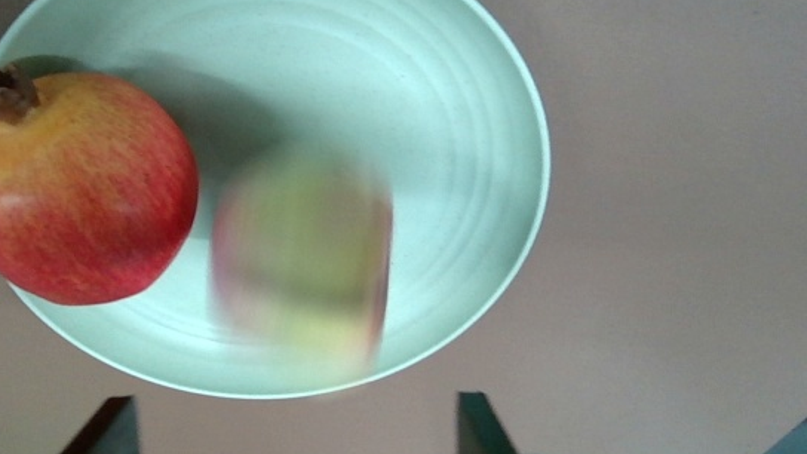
### How far does the TCP still need to travel forward to reach the level of the plate at (270, 30)? Tell me briefly.
2.1 inches forward.

### Operator check: the fruit at (76, 180) left or right of TCP? Tell me briefly.
Should be left.

### what sideways move puts the gripper in line with the plate at (270, 30)? Tell me briefly.
Around 0.5 inches to the left.

### How far does the arm still need to advance before the fingertips are even with the fruit at (76, 180)? Tell me briefly.
Around 0.8 inches to go.

### How far should the fingers shift up or down, in the wrist frame, to be in line with the fruit at (76, 180)? Tell me briefly.
2.7 inches up relative to the gripper axis.

### To center the gripper's aim on the plate at (270, 30), which vertical direction in the camera picture? Answer in a sentence.
Head up to aim at the plate at (270, 30).

